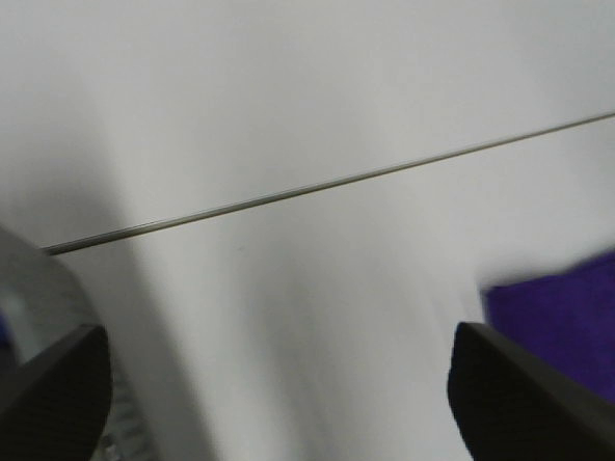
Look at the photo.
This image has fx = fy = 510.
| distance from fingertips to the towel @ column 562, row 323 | 11.8 inches |
